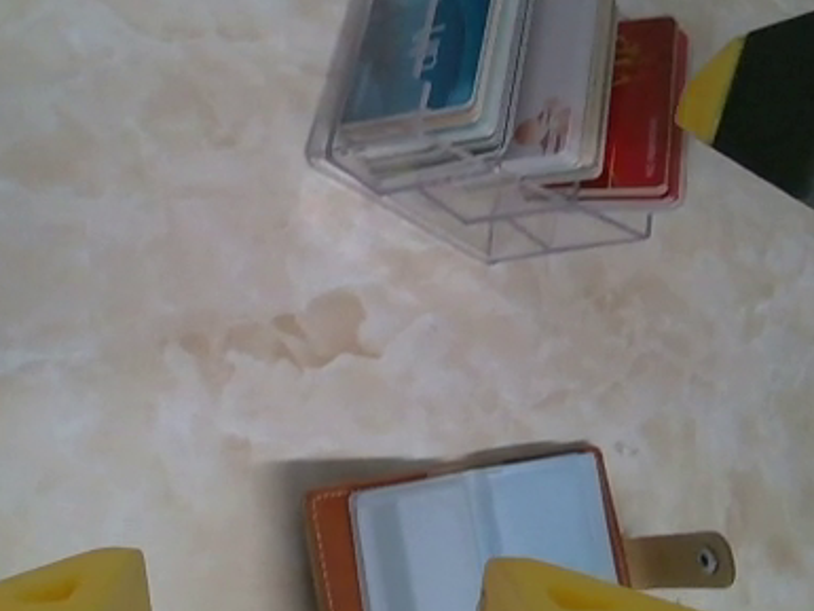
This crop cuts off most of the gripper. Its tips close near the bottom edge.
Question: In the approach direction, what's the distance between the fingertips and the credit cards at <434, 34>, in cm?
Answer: 25.4 cm.

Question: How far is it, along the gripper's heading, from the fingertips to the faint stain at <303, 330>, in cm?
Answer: 19.2 cm.

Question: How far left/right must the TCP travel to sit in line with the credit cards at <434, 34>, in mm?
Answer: Right by 44 mm.

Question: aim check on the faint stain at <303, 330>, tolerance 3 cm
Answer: No.

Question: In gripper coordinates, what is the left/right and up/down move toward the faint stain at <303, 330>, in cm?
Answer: Left by 0.4 cm / down by 7.2 cm.

